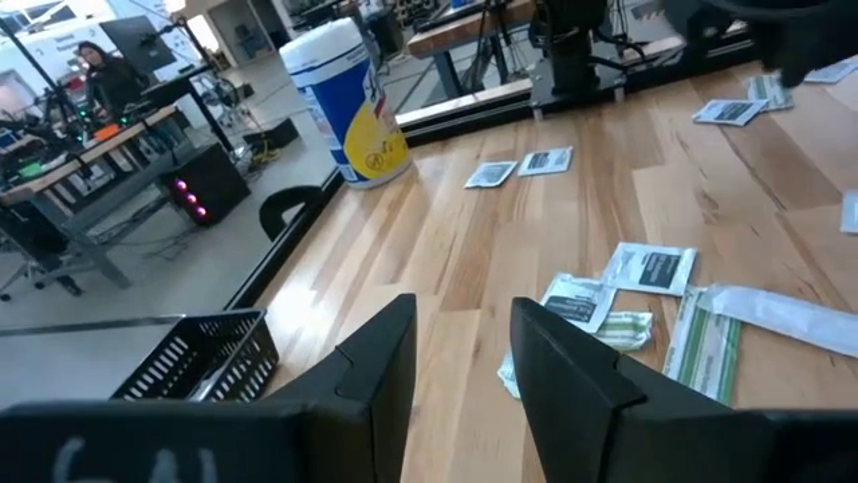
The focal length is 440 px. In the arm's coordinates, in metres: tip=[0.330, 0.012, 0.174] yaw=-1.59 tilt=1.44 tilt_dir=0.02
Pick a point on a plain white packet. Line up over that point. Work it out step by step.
Plain white packet: at (794, 317)
Where the gripper would land: below the image
Gap right in the image ≈ 0.168 m
Gap up in the image ≈ 0.120 m
Image right, in the arm's axes = (cos(yaw), sin(yaw)) = (cos(-1.59), sin(-1.59)) = (-0.019, -1.000)
Image up, in the arm's axes = (-sin(yaw), cos(yaw)) = (1.000, -0.019)
Move = gap right * image right + gap up * image up = 0.168 * (-0.019, -1.000) + 0.120 * (1.000, -0.019) = (0.117, -0.170) m
New position = tip + move = (0.330, 0.012) + (0.117, -0.170) = (0.447, -0.158) m
Length of the move = sqrt(0.117^2 + (-0.170)^2) = 0.206 m
Lined up before moving (within 0.02 m)? 0.206 >= 0.02, so no
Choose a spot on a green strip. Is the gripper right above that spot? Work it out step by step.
Green strip: at (699, 321)
Where the gripper would land: below the image
Gap right in the image ≈ 0.121 m
Gap up in the image ≈ 0.138 m
Image right, in the arm's axes = (cos(yaw), sin(yaw)) = (cos(-1.59), sin(-1.59)) = (-0.019, -1.000)
Image up, in the arm's axes = (-sin(yaw), cos(yaw)) = (1.000, -0.019)
Move = gap right * image right + gap up * image up = 0.121 * (-0.019, -1.000) + 0.138 * (1.000, -0.019) = (0.136, -0.124) m
New position = tip + move = (0.330, 0.012) + (0.136, -0.124) = (0.466, -0.112) m
Length of the move = sqrt(0.136^2 + (-0.124)^2) = 0.184 m
Lined up (within 0.02 m)? 0.184 >= 0.02, so no
